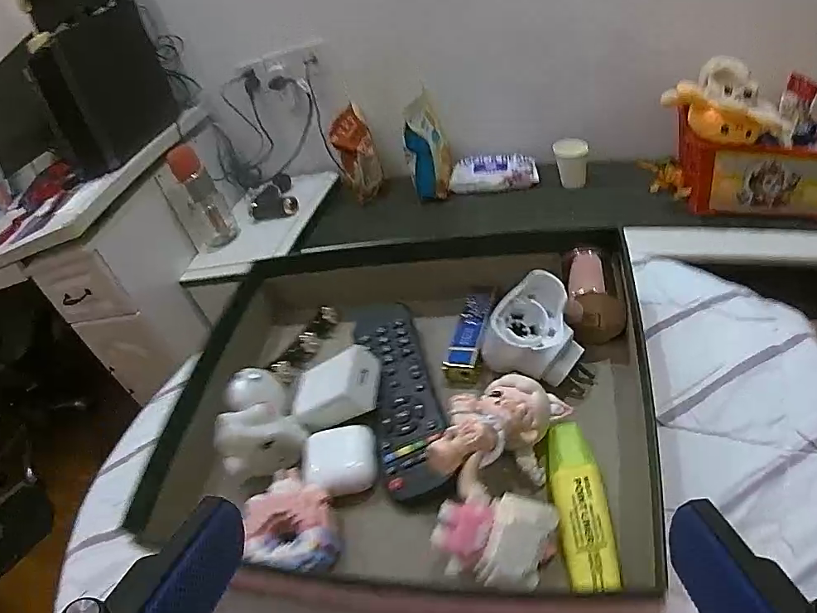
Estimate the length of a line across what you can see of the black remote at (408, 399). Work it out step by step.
Physical size ≈ 3.6 cm
Opposite edges: (377, 406), (434, 395)
Size in pixels = sqrt((434 - 377)^2 + (406 - 395)^2) = 58 px
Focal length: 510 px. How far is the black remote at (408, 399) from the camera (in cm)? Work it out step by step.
Depth = focal length * physical size / size in pixels = 510 * 3.6 / 58 = 31.7 cm
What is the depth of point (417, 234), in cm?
101.3
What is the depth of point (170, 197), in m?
1.011
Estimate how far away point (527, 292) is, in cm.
29.9
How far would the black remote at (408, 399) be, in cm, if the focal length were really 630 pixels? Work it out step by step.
Depth = focal length * physical size / size in pixels = 630 * 3.6 / 58 = 39.1 cm
